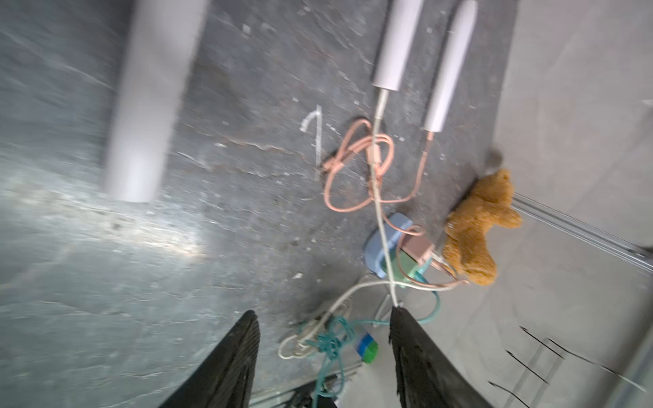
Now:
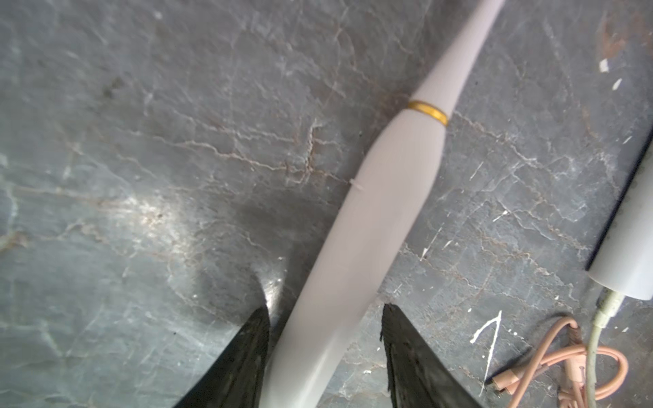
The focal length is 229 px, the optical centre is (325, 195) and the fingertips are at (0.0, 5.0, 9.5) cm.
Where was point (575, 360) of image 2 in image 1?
[370, 149]
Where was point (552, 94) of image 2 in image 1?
out of view
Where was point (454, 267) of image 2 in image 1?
[275, 52]
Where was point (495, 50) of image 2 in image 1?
out of view
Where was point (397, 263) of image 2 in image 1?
[220, 33]
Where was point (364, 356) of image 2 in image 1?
[214, 128]
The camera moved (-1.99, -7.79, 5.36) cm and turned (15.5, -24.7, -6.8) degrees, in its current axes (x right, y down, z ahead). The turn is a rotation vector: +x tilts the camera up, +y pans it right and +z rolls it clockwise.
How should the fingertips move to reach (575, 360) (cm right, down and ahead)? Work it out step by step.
In image 1: (370, 149)
Lens distortion: small, but non-square pixels can throw off triangulation
Estimated depth ≈ 15.8 cm
Right of the camera ≈ 17.3 cm
Down from the camera ≈ 10.8 cm
Offset = (right, down, depth) − fingertips = (17.3, 10.8, 15.8) − (0.0, 5.0, 9.5) = (17.3, 5.8, 6.3) cm
If I closed now, would that point be between the fingertips? no
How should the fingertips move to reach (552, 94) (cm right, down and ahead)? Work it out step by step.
In image 1: out of view, so can't triangulate
Estimated depth ≈ 10.0 cm
Right of the camera ≈ 10.0 cm
Down from the camera ≈ -4.2 cm
Offset = (right, down, depth) − fingertips = (10.0, -4.2, 10.0) − (0.0, 5.0, 9.5) = (10.0, -9.2, 0.5) cm
If I closed now, would that point be between the fingertips? no
